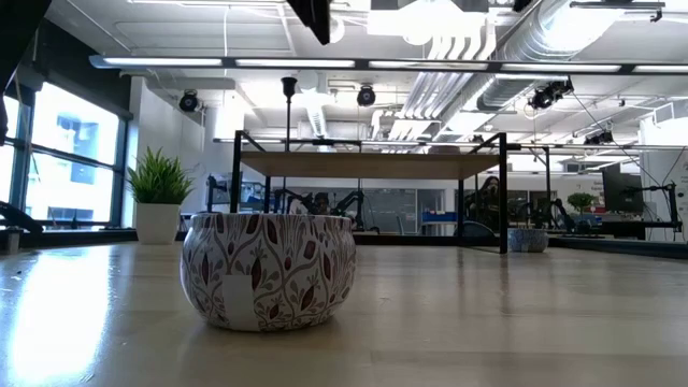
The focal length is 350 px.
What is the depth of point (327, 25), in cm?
42.8
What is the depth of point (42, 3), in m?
0.397
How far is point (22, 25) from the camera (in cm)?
38.6
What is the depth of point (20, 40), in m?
0.391
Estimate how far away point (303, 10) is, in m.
0.367
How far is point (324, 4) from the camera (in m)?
0.431
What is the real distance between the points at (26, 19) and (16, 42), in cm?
2.7
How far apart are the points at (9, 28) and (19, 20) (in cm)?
1.4
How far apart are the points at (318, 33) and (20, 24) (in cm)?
32.7
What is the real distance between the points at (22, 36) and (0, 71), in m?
0.046
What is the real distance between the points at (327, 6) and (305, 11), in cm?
8.3
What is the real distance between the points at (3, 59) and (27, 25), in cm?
4.6
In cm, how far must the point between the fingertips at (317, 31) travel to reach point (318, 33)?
3.1
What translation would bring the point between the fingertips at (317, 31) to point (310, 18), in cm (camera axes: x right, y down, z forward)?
-0.5, 0.2, -3.3
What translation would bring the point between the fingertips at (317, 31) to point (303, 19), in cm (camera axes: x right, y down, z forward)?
-1.2, 0.2, -3.2
